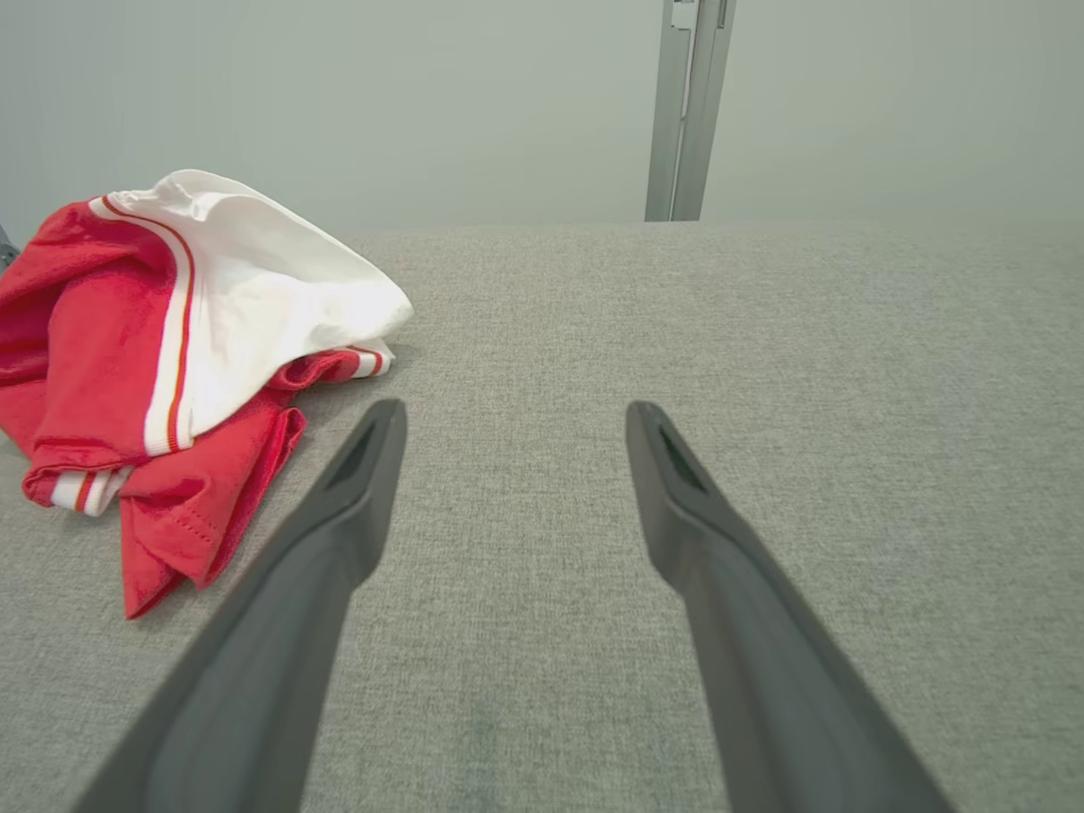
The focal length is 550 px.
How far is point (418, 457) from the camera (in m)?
0.229
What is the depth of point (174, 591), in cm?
19.1
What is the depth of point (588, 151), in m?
0.679
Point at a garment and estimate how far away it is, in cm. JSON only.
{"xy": [175, 306], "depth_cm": 26.5}
